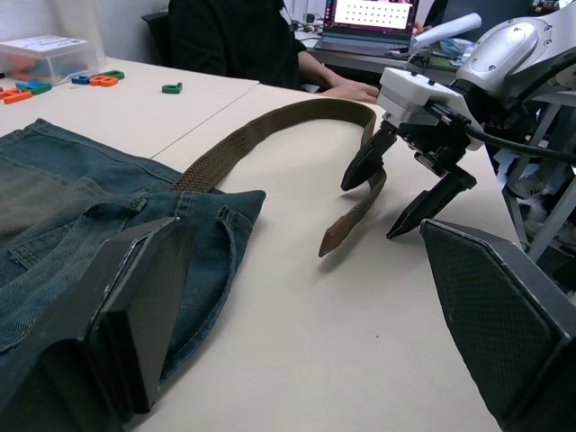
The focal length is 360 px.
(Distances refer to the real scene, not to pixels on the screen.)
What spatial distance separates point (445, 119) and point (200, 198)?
199mm

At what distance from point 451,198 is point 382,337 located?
13.4 cm

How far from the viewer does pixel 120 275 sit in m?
0.07

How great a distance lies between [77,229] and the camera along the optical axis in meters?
0.28

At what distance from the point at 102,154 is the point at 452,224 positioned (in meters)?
0.40

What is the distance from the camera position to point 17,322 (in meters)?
0.20

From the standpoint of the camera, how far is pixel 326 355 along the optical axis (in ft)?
0.70

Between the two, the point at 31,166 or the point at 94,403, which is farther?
the point at 31,166

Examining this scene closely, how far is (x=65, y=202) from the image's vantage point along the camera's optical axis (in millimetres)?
313

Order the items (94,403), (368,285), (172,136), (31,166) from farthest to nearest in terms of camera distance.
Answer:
(172,136), (31,166), (368,285), (94,403)

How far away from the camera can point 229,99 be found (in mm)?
601

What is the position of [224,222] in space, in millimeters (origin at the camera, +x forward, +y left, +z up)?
(271, 46, -5)

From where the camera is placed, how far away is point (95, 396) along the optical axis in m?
0.06

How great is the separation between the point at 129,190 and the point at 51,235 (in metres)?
0.08

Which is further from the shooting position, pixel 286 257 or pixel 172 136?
pixel 172 136

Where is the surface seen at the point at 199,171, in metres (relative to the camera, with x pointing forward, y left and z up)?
(0.359, 0.087, 0.045)

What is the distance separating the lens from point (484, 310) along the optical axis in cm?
7.2

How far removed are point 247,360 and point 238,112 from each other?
16.57 inches

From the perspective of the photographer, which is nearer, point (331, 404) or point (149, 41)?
point (331, 404)

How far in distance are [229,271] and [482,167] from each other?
36.9 cm

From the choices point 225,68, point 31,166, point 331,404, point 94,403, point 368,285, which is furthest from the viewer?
point 225,68

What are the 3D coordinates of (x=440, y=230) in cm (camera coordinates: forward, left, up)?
(9.2, -4.1, -0.4)

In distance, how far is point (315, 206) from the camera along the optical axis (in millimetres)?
346
